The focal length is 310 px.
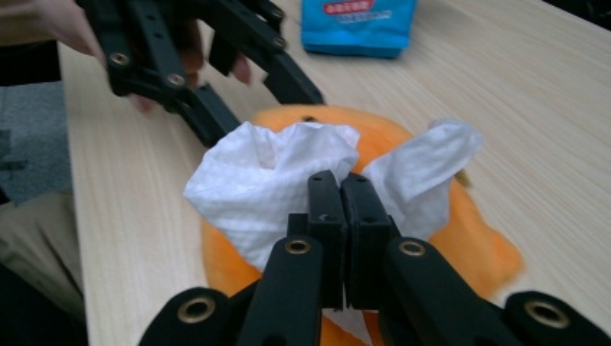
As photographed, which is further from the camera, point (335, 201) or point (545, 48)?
point (545, 48)

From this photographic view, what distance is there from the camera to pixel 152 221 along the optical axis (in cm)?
21.4

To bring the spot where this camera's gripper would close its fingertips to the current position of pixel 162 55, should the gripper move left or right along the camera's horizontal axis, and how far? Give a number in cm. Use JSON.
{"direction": "left", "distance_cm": 7.2}

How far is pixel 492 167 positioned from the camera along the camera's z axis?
24.8 centimetres

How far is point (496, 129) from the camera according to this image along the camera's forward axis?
10.88 inches

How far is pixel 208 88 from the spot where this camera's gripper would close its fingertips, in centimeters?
7.3

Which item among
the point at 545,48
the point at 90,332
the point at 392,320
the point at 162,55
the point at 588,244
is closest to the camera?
the point at 392,320

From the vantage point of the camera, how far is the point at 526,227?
0.709ft

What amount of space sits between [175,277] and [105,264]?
46mm

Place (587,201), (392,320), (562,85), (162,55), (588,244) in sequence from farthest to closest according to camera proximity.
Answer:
(562,85)
(587,201)
(588,244)
(162,55)
(392,320)

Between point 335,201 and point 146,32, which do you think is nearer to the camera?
point 335,201

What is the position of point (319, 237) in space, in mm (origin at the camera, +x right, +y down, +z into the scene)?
(3, 15, 72)

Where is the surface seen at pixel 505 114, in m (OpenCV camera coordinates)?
(0.185, -0.054, 0.288)

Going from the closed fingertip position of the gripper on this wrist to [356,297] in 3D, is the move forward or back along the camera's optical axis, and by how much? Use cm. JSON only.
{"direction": "back", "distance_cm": 3.9}

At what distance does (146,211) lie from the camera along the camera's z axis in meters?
0.22

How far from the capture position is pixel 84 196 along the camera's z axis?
0.737ft

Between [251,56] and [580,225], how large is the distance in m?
0.25

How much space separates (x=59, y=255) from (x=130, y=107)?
0.515ft

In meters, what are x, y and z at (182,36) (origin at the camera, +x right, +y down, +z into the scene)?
(-0.075, -0.083, 0.190)

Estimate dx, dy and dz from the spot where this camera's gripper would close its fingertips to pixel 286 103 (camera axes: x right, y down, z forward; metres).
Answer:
(-0.020, -0.046, 0.066)

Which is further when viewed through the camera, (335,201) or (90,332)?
(90,332)

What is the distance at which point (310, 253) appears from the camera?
0.07 meters

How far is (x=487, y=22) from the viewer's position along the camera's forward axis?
0.40 m

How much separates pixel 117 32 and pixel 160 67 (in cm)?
2.5

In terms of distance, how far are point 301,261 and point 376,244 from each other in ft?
0.06

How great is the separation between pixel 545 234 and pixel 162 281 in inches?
9.96

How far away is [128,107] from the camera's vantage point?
28.5cm
